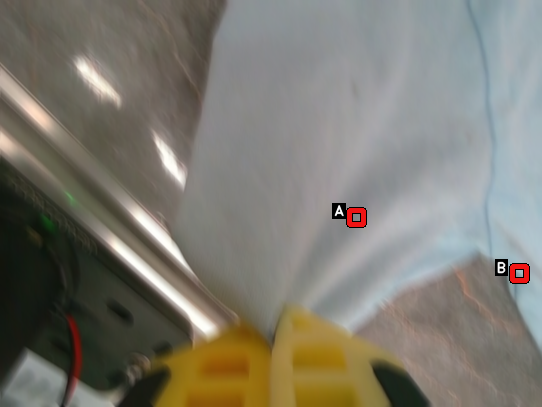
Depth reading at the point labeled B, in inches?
7.5 in
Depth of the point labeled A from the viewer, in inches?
6.2 in
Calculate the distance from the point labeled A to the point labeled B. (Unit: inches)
4.4 in
